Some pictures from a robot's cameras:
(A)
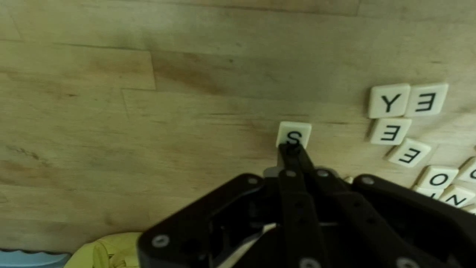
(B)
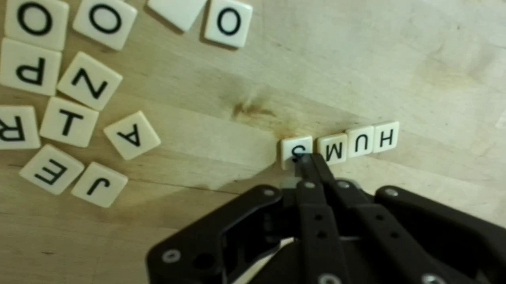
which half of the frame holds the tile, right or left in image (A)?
right
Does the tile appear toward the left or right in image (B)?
left
